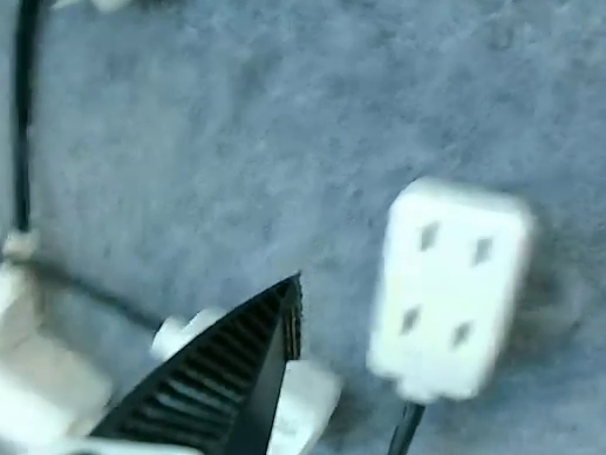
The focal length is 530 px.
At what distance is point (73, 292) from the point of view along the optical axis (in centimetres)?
21.6

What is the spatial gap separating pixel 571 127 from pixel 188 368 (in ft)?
0.36

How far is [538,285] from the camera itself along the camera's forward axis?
146mm

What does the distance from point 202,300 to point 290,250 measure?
4.2 cm

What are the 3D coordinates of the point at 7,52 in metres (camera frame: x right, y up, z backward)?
(-0.108, 0.064, -0.198)

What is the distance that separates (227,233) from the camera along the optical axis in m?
0.18

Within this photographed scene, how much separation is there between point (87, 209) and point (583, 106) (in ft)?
0.55

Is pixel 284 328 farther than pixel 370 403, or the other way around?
pixel 370 403

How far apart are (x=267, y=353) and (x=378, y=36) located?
91mm

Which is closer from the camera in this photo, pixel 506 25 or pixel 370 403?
pixel 506 25

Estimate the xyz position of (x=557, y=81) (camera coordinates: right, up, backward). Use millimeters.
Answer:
(64, 37, -132)

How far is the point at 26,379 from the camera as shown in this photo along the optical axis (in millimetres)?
205

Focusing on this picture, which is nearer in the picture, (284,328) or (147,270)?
(284,328)

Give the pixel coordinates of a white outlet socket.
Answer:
(450, 285)

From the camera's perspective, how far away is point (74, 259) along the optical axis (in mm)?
211

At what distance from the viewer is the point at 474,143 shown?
5.64 inches

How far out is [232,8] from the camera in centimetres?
16.1

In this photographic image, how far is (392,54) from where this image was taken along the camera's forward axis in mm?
146
